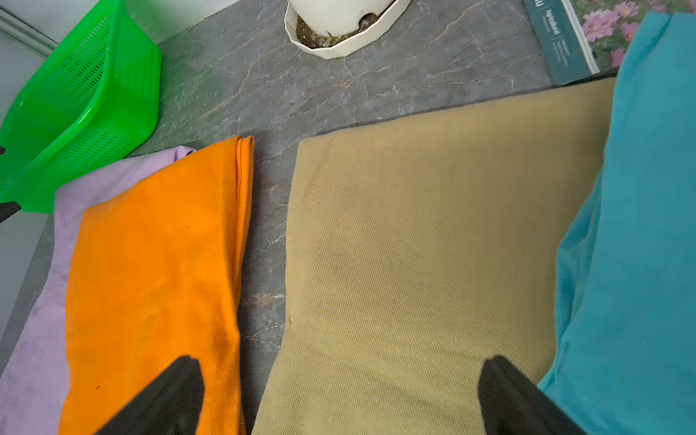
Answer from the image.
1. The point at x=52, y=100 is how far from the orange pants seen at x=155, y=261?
I get 51.0cm.
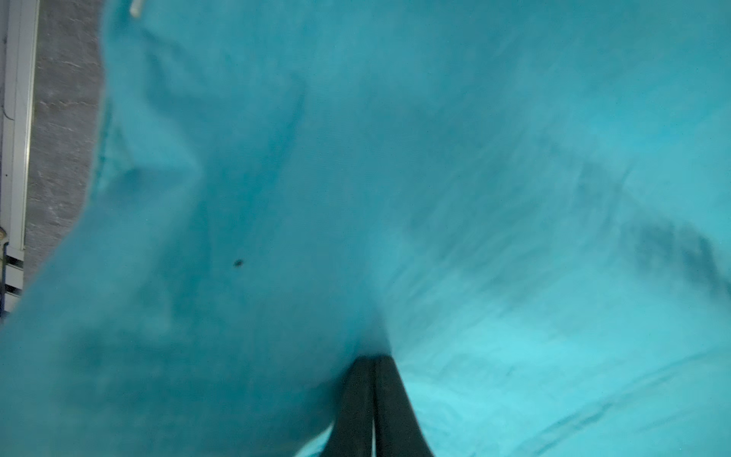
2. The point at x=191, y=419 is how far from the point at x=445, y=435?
I get 13.1cm.
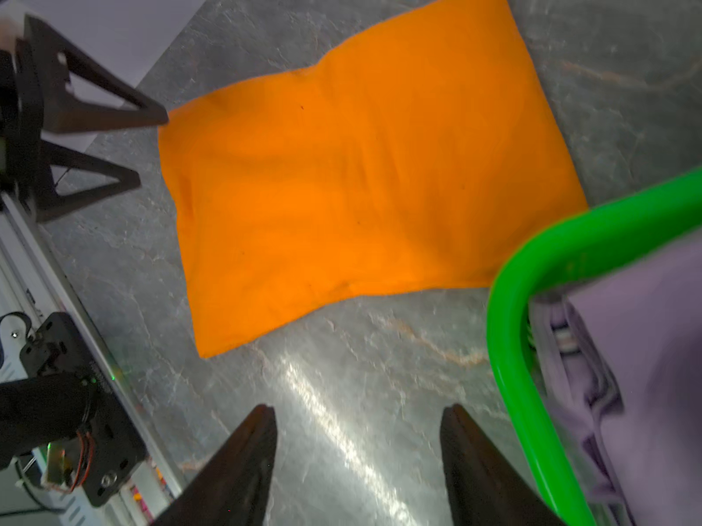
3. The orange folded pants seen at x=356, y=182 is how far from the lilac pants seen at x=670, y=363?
I get 22.6cm.
